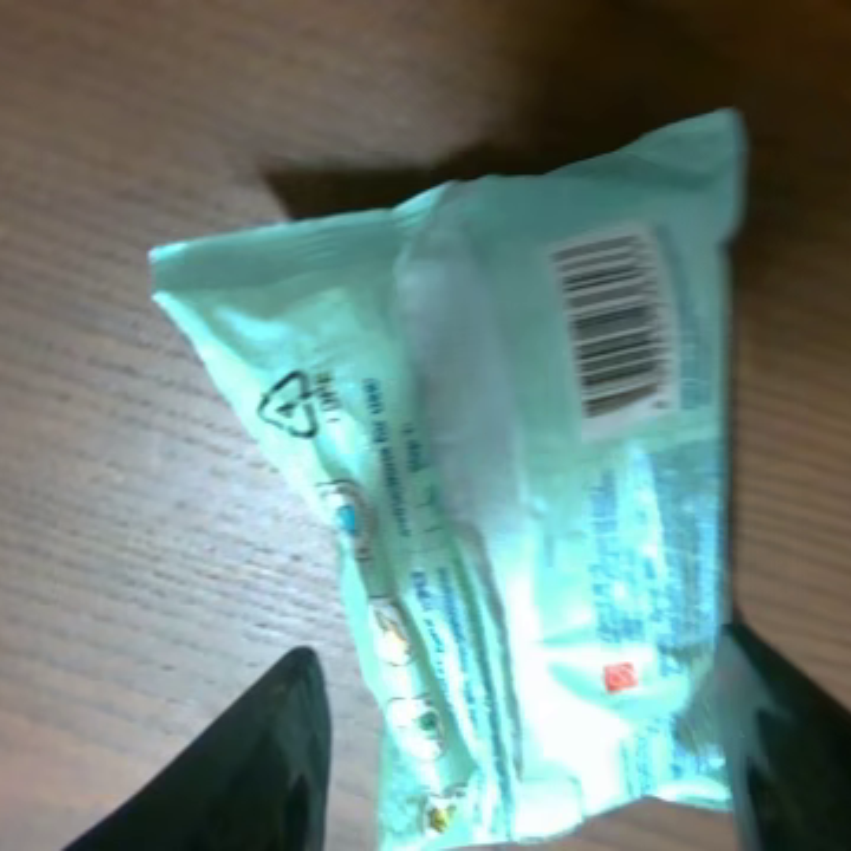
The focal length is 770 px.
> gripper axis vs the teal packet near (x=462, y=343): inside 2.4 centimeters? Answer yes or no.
no
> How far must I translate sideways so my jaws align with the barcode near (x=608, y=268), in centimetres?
right by 1.4
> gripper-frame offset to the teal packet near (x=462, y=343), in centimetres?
left by 0.5; up by 3.9; forward by 2.2
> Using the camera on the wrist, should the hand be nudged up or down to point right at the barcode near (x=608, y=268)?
up
